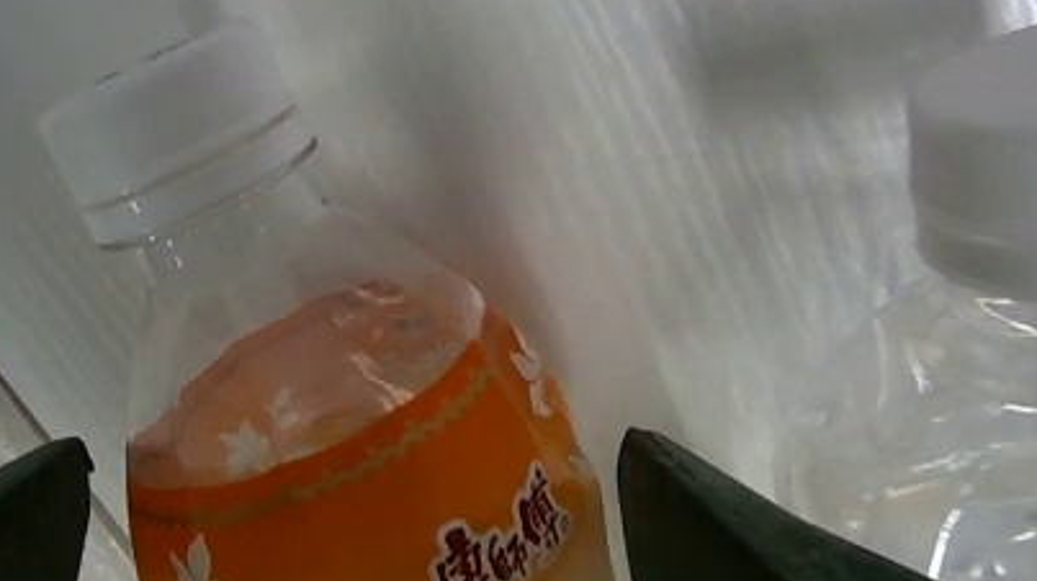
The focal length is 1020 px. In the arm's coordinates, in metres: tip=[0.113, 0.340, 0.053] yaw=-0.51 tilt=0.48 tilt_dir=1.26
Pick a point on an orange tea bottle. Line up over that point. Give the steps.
Orange tea bottle: pixel (364, 497)
Spot straight below the gripper: (352, 457)
Offset right in the image ≈ 0.006 m
Offset up in the image ≈ 0.012 m, ignoring height (the point only appears below the landing spot because of the viewpoint)
Image right, in the arm's axes = (cos(yaw), sin(yaw)) = (cos(-0.51), sin(-0.51)) = (0.873, -0.488)
Image up, in the arm's axes = (-sin(yaw), cos(yaw)) = (0.488, 0.873)
Move = offset right · image right + offset up · image up = 0.006 · (0.873, -0.488) + 0.012 · (0.488, 0.873) = (0.011, 0.008) m
New position = tip + move = (0.113, 0.340) + (0.011, 0.008) = (0.124, 0.348) m
Distance to move = √(0.011² + 0.008²) = 0.014 m
Lined up before moving (within 0.02 m)? 0.014 < 0.02, so yes
